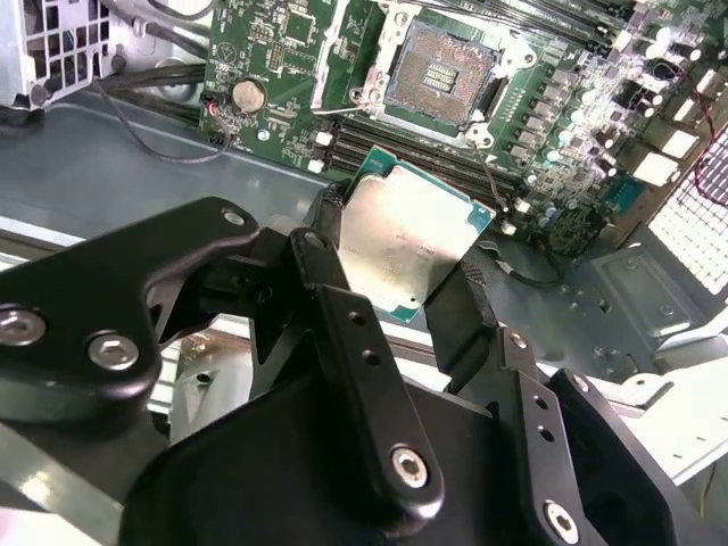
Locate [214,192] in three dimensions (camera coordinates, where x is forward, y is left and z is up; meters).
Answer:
(0.270, 0.089, 0.046)

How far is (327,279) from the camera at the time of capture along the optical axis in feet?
0.335

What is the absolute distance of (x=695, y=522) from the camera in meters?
0.084

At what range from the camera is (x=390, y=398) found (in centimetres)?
7.4

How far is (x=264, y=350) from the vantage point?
10.8 centimetres

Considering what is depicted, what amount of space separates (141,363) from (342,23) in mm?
262

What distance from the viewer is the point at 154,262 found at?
0.082 m

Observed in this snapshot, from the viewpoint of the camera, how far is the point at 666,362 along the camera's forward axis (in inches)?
9.02

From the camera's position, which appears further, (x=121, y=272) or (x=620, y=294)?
(x=620, y=294)

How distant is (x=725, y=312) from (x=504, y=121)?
167mm

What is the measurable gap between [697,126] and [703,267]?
3.65 inches

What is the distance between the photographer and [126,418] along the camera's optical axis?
62mm

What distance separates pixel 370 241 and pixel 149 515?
0.355 feet

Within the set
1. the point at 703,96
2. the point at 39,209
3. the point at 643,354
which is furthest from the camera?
the point at 703,96

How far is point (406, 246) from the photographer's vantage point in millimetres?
151

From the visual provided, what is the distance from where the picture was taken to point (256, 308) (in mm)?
113

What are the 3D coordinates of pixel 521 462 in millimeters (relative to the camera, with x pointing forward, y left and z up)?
(77, -27, -33)

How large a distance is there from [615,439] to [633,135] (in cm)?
27.2

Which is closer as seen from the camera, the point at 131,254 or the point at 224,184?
the point at 131,254

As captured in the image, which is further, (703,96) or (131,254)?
(703,96)

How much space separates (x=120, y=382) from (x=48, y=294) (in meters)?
0.019

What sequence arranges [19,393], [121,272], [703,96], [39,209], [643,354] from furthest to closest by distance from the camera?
[703,96] → [643,354] → [39,209] → [121,272] → [19,393]

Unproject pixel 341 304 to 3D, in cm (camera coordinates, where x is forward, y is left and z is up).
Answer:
(9.1, 0.4, -0.7)
